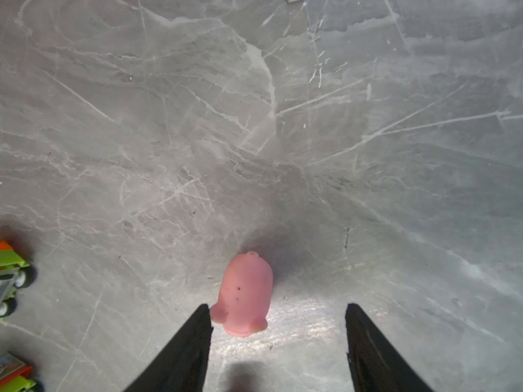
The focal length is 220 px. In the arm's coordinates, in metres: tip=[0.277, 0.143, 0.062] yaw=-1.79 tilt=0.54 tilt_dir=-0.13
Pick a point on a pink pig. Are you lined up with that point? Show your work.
Pink pig: pixel (238, 311)
Going straight down, the gripper lands at: (284, 279)
Gap right in the image ≈ -0.024 m
Gap up in the image ≈ -0.008 m
Image right, in the arm's axes = (cos(yaw), sin(yaw)) = (cos(-1.79), sin(-1.79)) = (-0.217, -0.976)
Image up, in the arm's axes = (-sin(yaw), cos(yaw)) = (0.976, -0.217)
Move = gap right × image right + gap up × image up = -0.024 × (-0.217, -0.976) + (-0.008) × (0.976, -0.217) = (-0.003, 0.025) m
Target = tip + move = (0.277, 0.143) + (-0.003, 0.025) = (0.274, 0.168) m
Length of the move = √((-0.003)² + 0.025²) = 0.025 m
Lined up (within 0.02 m)? 0.025 ≥ 0.02, so no
